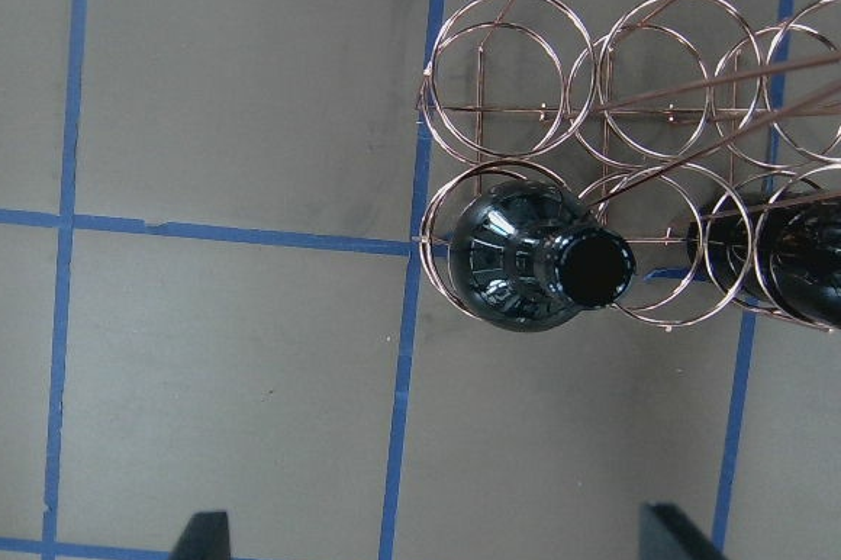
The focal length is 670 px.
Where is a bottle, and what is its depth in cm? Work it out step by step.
Location: (524, 219)
Edges: (484, 319), (583, 206)
Span in the image = sqrt((583 - 484)^2 + (319 - 206)^2) = 150 px
Actual span ≈ 6.8 cm
Distance from the camera = focal length * actual span / span in the image = 670 * 6.8 / 150 = 30.4 cm
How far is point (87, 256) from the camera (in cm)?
46.9
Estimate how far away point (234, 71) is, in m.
0.459
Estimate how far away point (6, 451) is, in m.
0.480
